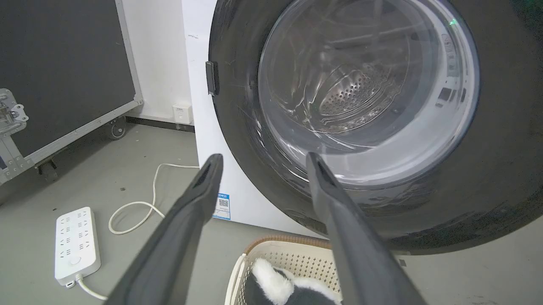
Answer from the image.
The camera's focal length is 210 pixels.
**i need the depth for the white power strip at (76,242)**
about 547 mm

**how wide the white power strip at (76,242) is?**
about 109 mm

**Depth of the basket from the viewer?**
about 475 mm

